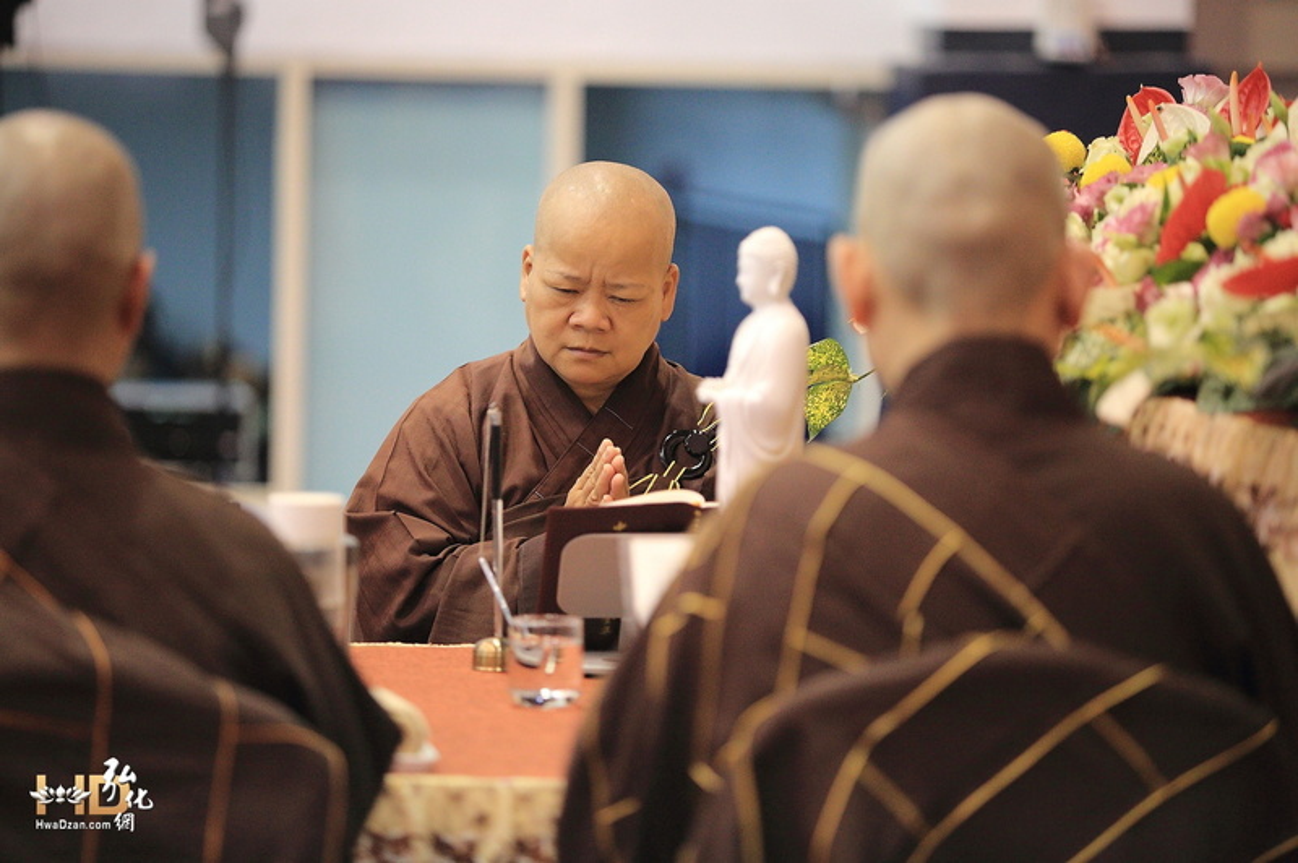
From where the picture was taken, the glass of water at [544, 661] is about 2.24 metres away.
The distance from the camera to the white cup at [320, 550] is 2.20 metres.
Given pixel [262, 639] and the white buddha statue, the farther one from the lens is the white buddha statue.
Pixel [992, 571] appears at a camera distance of 1.81 metres.
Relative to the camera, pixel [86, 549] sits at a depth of 1.86 metres.
